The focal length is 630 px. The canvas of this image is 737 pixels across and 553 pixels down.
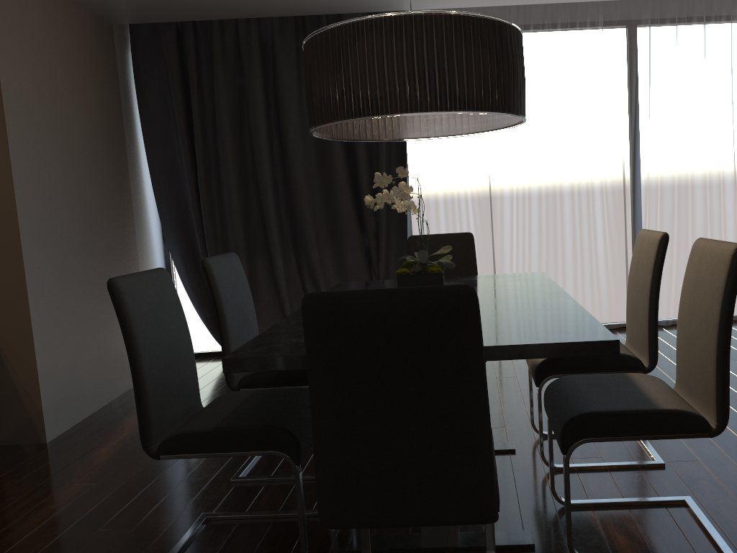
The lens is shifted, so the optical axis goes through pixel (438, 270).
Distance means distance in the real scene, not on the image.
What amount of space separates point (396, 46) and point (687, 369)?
4.62 feet

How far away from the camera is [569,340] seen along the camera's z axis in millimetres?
1640

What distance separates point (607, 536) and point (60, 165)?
346 cm

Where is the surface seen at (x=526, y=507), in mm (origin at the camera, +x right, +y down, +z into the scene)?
(325, 876, 2334)

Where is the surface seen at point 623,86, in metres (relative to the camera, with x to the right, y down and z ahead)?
(1.49, -1.47, 5.06)

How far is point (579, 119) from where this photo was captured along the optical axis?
5091 mm

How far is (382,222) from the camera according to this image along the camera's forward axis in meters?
4.87

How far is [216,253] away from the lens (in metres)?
4.78

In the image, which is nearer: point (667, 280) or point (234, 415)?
point (234, 415)

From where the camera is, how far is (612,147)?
512 cm

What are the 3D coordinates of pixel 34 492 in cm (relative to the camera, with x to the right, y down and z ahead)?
(-174, 96, 273)

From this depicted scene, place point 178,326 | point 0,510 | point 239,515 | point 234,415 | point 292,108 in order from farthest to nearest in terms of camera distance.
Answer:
point 292,108 > point 0,510 > point 239,515 > point 178,326 > point 234,415

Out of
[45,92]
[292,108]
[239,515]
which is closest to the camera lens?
[239,515]

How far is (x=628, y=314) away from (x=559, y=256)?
7.64 ft

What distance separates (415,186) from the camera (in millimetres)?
5051

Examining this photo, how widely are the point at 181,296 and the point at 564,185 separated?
3236mm

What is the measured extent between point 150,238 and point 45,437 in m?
1.85

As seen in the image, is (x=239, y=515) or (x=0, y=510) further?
(x=0, y=510)

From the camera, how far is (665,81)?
5101 mm

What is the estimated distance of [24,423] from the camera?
3.33 m

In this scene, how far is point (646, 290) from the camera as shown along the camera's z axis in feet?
8.55

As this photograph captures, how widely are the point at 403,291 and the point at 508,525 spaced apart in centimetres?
129

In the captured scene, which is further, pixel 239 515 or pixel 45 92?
pixel 45 92
